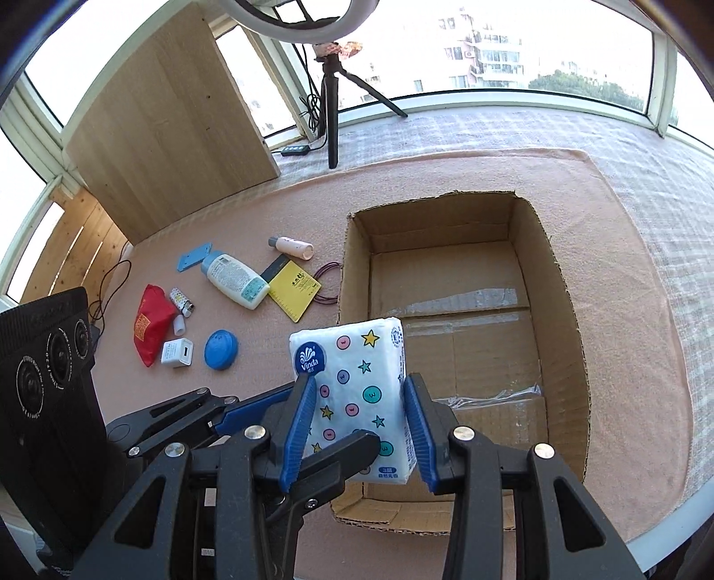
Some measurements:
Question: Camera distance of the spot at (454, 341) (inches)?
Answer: 9.0 inches

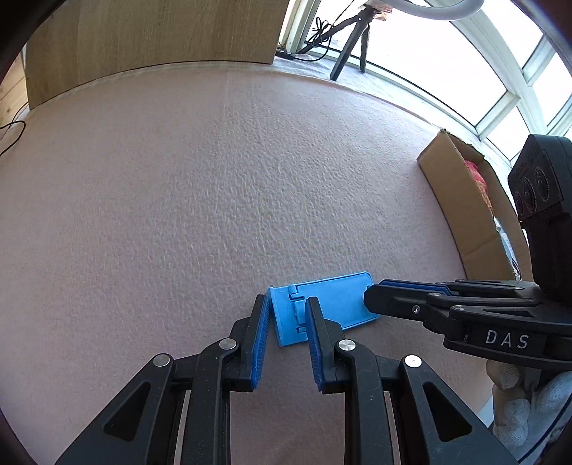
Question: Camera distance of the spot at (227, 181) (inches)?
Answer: 6.3 inches

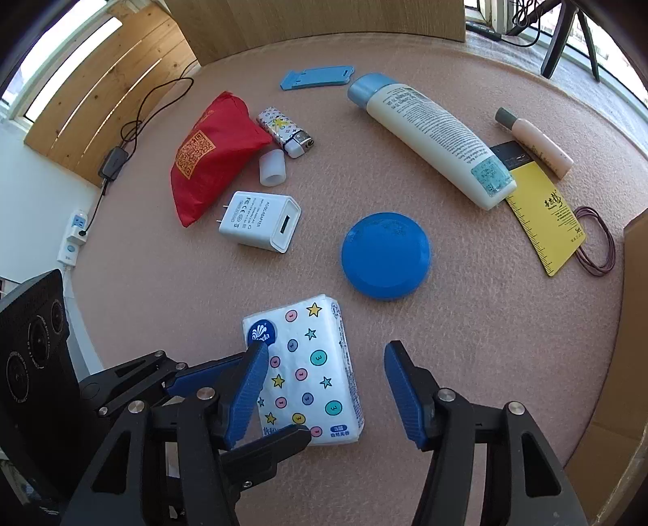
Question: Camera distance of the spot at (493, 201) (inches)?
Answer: 4.5 inches

